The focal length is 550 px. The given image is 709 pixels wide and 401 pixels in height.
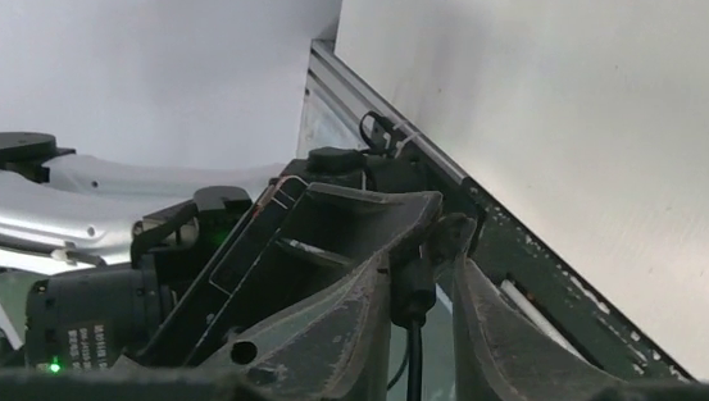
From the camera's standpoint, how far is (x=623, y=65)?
1.105 ft

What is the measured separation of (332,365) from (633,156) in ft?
1.05

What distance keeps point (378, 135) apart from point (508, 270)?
22.9cm

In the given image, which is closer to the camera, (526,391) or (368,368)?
(526,391)

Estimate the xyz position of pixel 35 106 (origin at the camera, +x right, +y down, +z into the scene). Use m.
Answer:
(-0.355, -0.105, 0.671)

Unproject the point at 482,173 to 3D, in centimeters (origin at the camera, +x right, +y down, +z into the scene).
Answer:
(11.3, -2.4, 47.5)

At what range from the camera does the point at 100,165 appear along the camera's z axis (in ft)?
1.60

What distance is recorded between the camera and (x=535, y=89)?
1.344 feet

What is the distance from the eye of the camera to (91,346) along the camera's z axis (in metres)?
0.26

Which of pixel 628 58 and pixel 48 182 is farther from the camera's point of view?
pixel 48 182

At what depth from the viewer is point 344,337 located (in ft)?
0.30

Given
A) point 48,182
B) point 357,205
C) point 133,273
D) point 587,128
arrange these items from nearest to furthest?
point 357,205 < point 133,273 < point 587,128 < point 48,182

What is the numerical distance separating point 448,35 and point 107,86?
419 mm

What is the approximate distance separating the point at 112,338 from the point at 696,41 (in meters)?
0.34

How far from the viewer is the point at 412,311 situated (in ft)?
0.47

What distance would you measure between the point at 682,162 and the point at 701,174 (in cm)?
1.4

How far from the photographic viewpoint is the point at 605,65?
0.35 metres

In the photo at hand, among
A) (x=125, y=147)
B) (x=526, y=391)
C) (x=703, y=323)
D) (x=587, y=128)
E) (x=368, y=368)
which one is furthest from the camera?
(x=125, y=147)

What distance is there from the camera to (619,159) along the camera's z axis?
34.6 centimetres

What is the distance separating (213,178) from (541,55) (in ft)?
0.92

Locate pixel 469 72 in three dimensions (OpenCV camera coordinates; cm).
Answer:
(10.2, -11.3, 47.9)

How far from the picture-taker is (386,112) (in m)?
0.61

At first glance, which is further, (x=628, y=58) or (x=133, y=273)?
(x=628, y=58)
